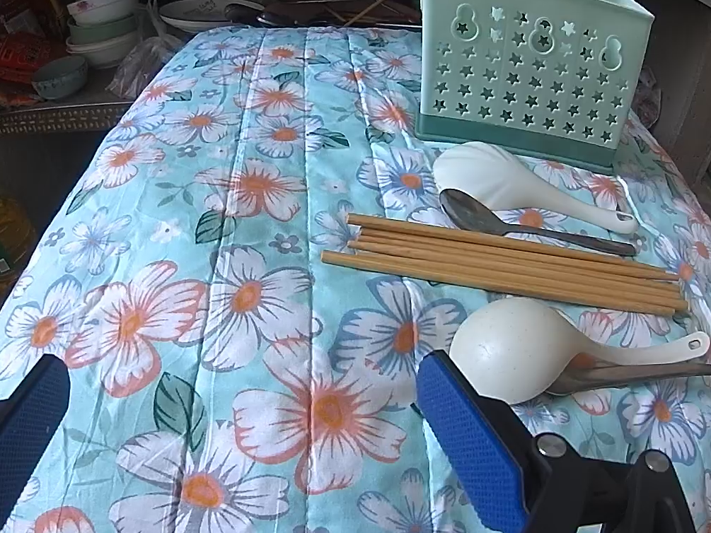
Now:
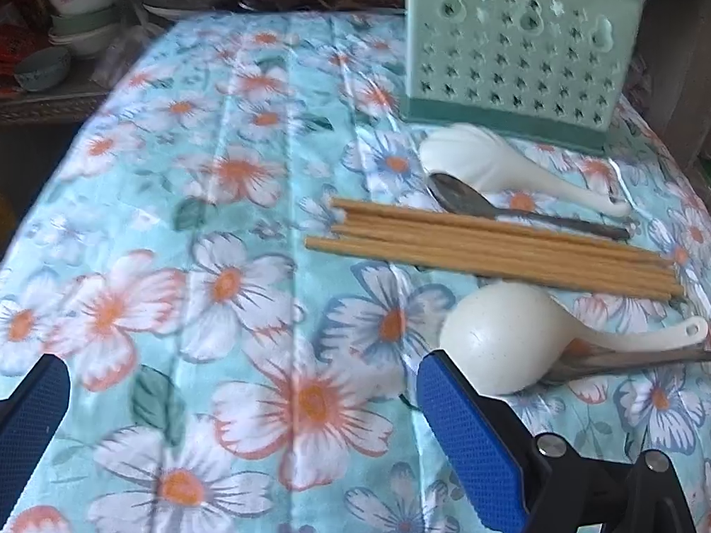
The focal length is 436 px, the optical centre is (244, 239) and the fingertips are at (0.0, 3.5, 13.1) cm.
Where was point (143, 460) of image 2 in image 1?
[165, 464]
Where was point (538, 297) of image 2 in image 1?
[546, 311]
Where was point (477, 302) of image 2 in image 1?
[486, 316]
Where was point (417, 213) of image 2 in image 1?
[430, 229]
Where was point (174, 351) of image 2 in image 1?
[195, 360]
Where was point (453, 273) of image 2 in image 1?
[464, 288]
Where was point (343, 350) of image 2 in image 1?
[358, 361]
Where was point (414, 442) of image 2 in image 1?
[425, 449]
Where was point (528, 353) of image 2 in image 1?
[535, 365]
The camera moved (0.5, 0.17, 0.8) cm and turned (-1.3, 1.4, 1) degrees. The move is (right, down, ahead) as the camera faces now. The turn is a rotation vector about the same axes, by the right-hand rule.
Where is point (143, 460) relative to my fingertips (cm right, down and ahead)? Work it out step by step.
In image 1: (165, 464)
Lens distortion: too large to triangulate
Depth by eye: about 15.2 cm
Right of the camera: about -4.0 cm
Down from the camera: about 8.7 cm
Offset = (right, down, depth) - fingertips = (-4.0, 8.7, 15.2) - (0.0, 3.5, 13.1) = (-4.0, 5.2, 2.1) cm
Would closing now pinch that exact spot? no
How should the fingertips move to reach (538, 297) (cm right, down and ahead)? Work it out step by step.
In image 1: (546, 311)
Lens distortion: too large to triangulate
Depth by eye: about 16.7 cm
Right of the camera: about 13.6 cm
Down from the camera: about 2.7 cm
Offset = (right, down, depth) - fingertips = (13.6, 2.7, 16.7) - (0.0, 3.5, 13.1) = (13.6, -0.8, 3.6) cm
Would closing now pinch that exact spot? no
